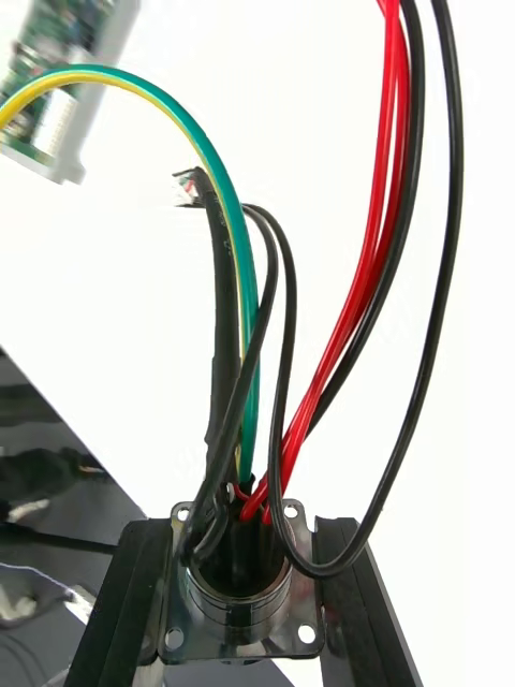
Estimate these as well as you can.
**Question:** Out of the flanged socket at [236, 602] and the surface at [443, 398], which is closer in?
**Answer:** The flanged socket at [236, 602].

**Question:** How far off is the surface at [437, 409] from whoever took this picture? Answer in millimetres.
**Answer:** 315 millimetres.

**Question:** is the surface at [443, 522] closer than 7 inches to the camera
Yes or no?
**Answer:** No.

